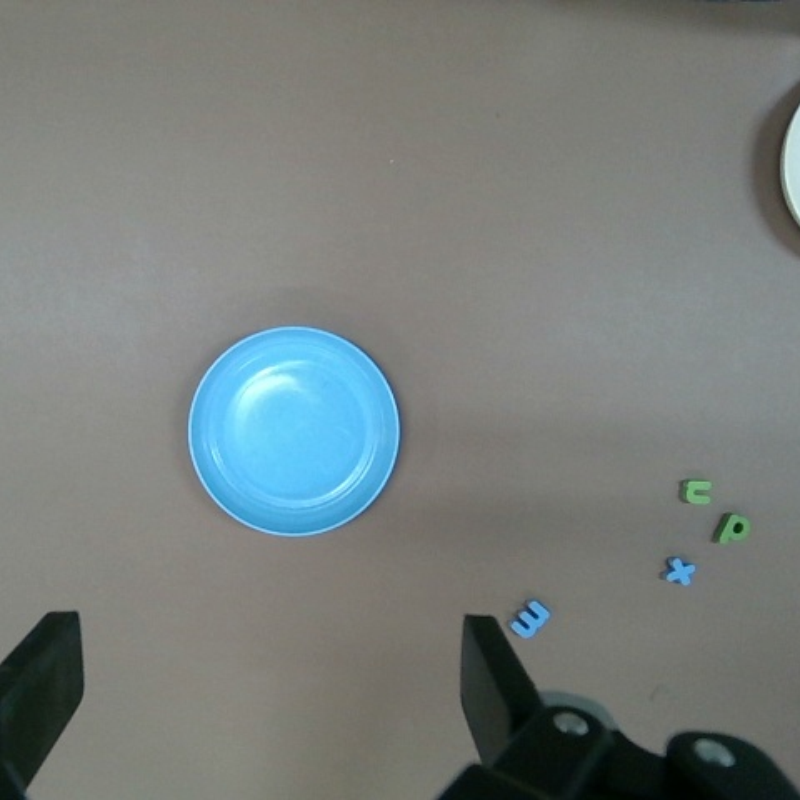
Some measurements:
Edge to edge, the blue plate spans 0.199m.
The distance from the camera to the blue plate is 0.633m.
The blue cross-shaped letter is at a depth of 0.648m.
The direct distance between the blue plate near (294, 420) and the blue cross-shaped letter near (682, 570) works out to 0.420m.
